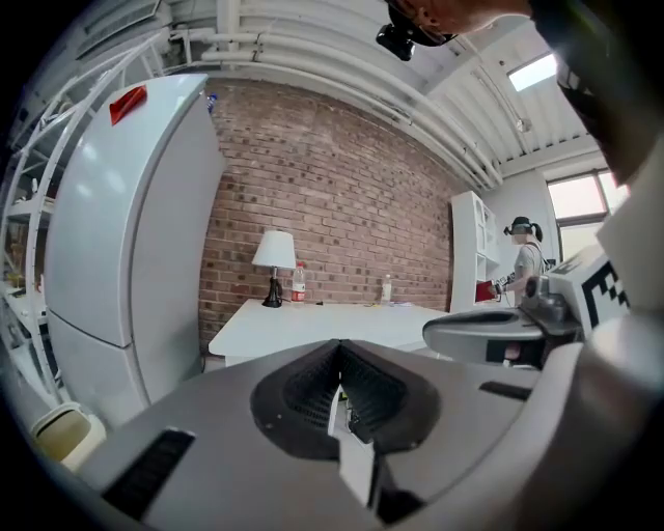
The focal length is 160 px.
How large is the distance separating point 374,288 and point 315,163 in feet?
3.219

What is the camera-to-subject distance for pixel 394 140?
4.131ft

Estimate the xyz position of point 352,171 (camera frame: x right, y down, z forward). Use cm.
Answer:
(13.6, -69.2, 106.7)

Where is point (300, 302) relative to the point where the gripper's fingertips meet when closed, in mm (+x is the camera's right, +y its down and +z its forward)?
(-174, 137, 637)

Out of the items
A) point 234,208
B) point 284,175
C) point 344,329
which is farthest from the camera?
point 284,175

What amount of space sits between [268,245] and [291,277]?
28.0 cm

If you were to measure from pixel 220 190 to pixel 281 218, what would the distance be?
415 millimetres

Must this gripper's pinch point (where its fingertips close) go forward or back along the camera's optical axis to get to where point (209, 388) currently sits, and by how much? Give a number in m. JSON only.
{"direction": "back", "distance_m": 0.066}

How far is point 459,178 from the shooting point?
67.12 inches

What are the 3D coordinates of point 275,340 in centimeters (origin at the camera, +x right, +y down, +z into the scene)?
(-15.1, 19.9, 36.5)

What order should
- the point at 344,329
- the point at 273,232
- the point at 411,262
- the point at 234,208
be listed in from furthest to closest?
the point at 411,262
the point at 234,208
the point at 273,232
the point at 344,329

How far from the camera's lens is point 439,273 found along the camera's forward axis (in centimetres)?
140.2

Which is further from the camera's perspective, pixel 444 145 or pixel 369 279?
pixel 444 145

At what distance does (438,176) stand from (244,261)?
2109 mm

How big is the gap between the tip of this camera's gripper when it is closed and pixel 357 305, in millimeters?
925

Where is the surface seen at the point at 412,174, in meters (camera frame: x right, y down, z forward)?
(0.763, -0.870, 1.310)

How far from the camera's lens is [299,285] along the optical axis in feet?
2.455

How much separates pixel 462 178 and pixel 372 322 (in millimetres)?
2545

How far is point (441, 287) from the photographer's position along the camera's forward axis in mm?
1416

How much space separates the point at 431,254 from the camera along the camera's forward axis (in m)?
1.355

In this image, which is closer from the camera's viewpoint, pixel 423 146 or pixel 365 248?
pixel 365 248

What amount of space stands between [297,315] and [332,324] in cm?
16.0

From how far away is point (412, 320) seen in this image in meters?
0.672

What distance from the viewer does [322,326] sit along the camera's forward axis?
53.7cm

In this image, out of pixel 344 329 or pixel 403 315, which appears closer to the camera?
pixel 344 329

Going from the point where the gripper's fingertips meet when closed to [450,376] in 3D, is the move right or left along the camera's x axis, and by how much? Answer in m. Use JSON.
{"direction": "right", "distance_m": 0.038}

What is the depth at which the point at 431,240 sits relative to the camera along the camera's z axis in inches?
53.62
